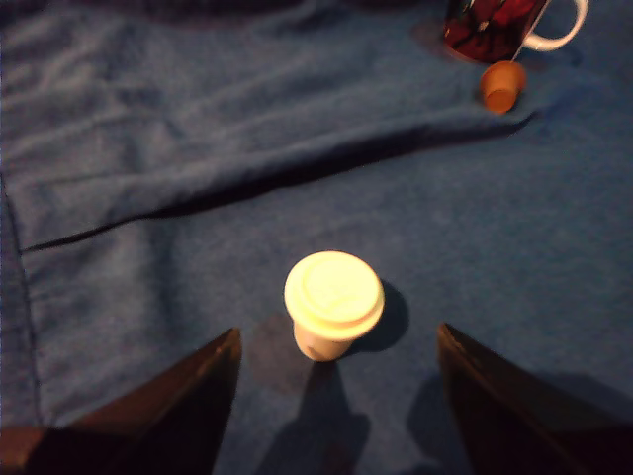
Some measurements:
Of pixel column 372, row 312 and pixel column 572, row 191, pixel column 572, row 191 is lower.
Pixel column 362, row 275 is 1.5 in above the table.
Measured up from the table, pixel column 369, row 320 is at 1.3 in.
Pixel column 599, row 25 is 0.6 in above the table.
